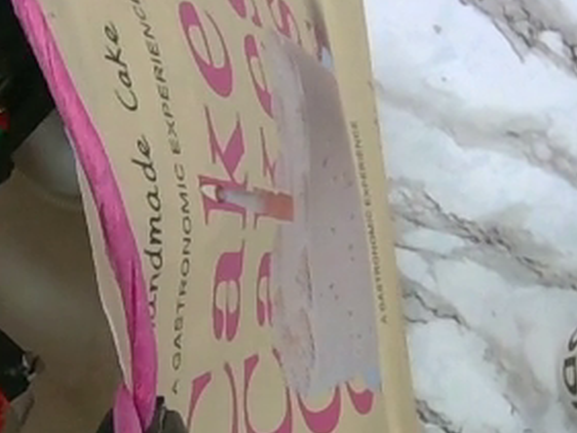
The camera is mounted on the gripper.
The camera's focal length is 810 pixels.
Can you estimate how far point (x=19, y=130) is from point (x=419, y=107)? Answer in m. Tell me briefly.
Taking depth into account, point (x=419, y=107) and point (x=19, y=130) are 0.303m apart.
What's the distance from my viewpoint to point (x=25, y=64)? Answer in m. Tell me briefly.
The camera's distance to point (x=25, y=64) comes out to 0.165m.
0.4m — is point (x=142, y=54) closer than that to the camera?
yes
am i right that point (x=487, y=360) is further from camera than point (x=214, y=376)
yes
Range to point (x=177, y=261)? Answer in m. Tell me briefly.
Looking through the camera, point (x=177, y=261) is about 0.160m away.
